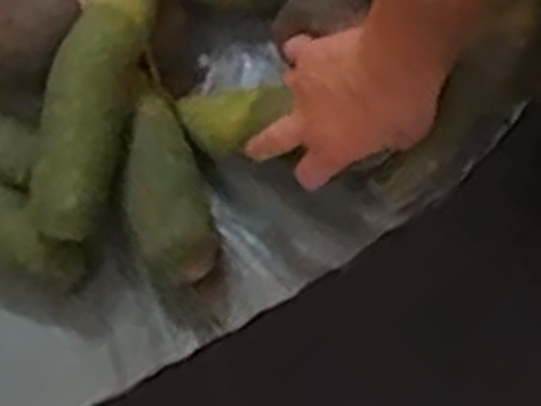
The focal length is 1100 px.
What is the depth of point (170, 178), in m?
0.727
